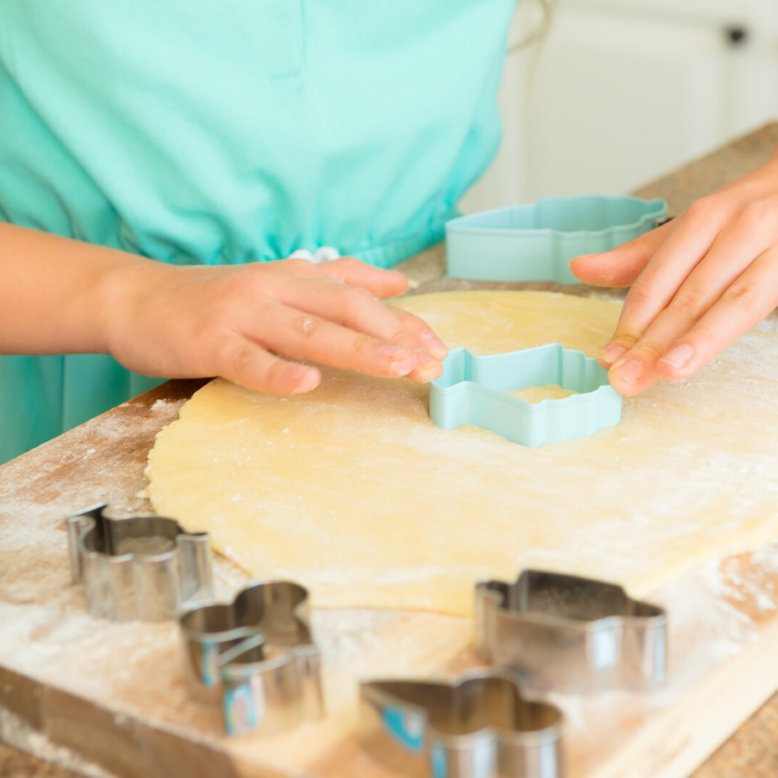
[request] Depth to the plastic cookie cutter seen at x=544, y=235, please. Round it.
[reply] Roughly 61 cm.
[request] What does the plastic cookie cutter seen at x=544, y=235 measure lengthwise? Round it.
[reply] 9 cm.
